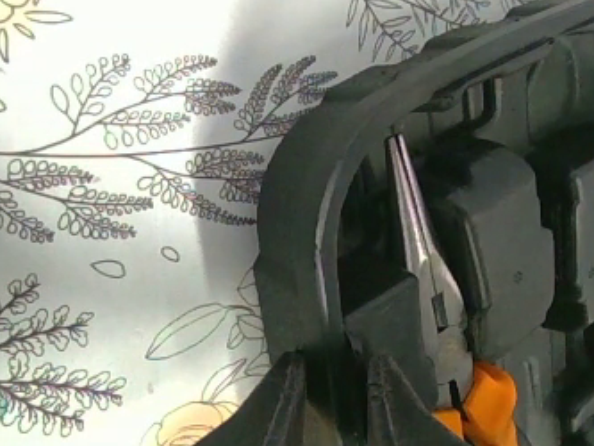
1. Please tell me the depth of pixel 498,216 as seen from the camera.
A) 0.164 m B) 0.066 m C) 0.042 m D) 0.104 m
A
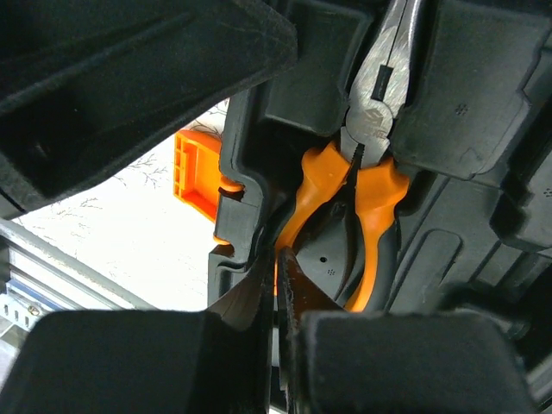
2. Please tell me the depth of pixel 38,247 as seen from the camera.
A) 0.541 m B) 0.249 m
B
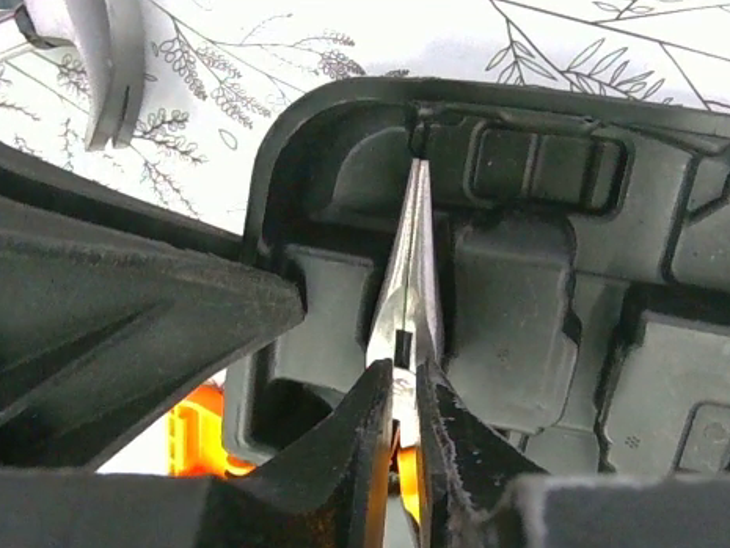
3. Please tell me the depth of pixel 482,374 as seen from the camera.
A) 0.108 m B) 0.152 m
B
